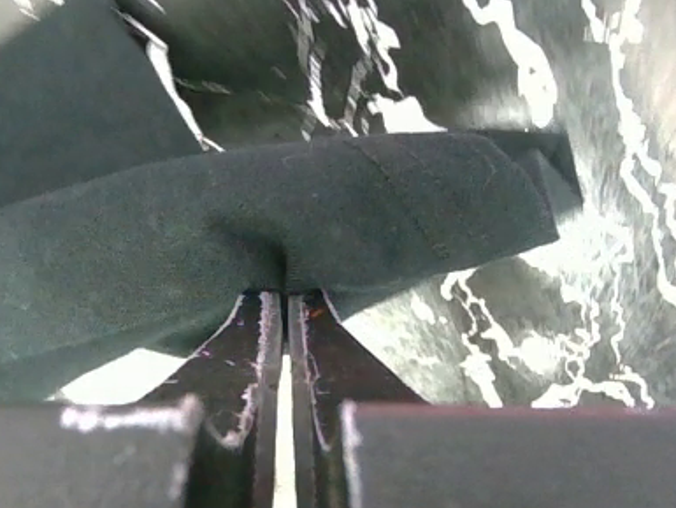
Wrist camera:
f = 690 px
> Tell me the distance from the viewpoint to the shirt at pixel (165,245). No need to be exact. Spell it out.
eight inches
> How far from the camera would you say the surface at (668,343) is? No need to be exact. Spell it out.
thirteen inches
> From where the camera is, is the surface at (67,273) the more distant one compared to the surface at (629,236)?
no
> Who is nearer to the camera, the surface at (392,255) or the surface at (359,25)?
the surface at (392,255)
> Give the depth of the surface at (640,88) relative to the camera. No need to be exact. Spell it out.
eleven inches
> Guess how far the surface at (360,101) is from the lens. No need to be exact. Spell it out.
twelve inches
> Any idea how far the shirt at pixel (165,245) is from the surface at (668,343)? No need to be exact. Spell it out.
nine inches
